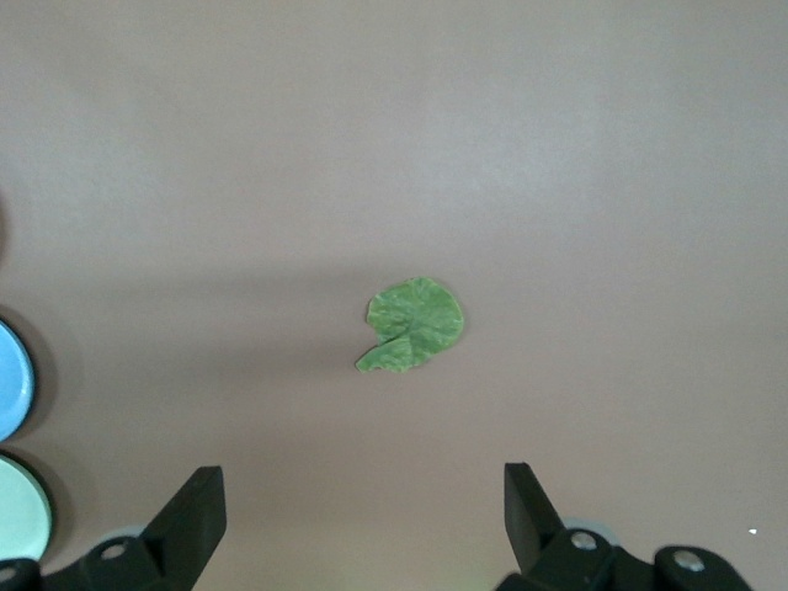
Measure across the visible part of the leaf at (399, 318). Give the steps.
True size ≈ 10.2 cm
Opposite edges: (386, 289), (420, 363)
Size in the image = √((420 - 386)² + (363 - 289)²) = 81 px
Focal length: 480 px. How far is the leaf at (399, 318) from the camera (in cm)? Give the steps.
Distance from the camera = focal length · true size / size in the image = 480 · 10.2 / 81 = 60.4 cm
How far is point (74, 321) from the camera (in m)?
0.605
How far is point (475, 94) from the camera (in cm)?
54.1
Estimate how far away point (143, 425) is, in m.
0.628
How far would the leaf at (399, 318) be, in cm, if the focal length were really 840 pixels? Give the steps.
Distance from the camera = focal length · true size / size in the image = 840 · 10.2 / 81 = 105.8 cm
